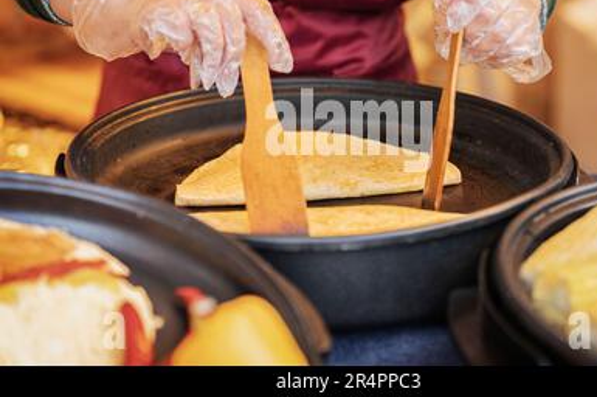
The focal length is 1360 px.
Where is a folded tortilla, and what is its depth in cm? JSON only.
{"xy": [318, 169], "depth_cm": 117.8}
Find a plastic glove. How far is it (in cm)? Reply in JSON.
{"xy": [175, 20], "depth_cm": 103.3}
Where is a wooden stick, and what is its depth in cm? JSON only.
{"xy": [262, 120], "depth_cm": 102.0}
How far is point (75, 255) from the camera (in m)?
0.89
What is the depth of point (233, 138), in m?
1.24
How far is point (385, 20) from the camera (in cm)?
139.0
